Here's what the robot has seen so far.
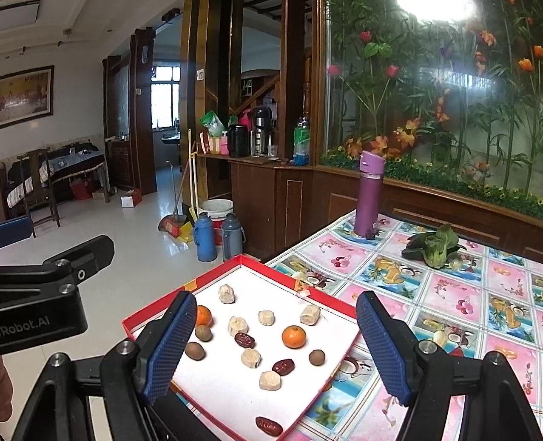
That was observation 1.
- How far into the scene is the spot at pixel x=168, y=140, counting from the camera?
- 4.09 metres
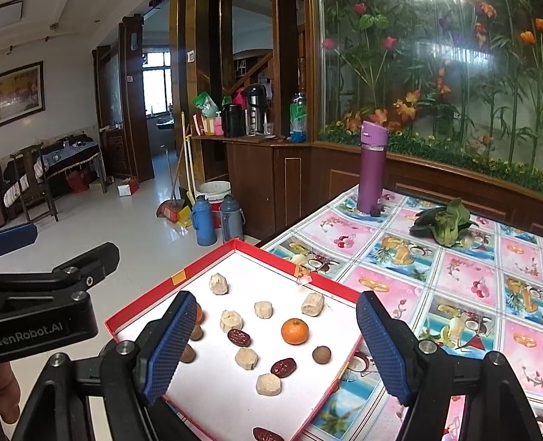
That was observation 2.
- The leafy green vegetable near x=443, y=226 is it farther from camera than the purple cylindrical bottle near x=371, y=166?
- No
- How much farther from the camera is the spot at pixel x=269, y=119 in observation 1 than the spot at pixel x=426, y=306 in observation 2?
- 1.54 metres
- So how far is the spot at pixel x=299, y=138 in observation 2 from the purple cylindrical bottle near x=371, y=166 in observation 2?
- 1.04 metres
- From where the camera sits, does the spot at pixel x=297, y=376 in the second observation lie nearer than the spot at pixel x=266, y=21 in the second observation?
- Yes
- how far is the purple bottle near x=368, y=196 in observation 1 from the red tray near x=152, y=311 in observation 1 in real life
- 0.54 metres
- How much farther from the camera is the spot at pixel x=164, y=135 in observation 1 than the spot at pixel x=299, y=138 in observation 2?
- 2.93 metres
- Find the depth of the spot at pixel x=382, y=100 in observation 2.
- 1.22 metres
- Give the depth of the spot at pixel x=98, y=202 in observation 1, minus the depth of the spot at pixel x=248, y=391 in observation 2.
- 2.86 metres
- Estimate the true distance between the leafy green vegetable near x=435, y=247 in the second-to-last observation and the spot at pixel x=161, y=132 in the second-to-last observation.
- 5.13 metres
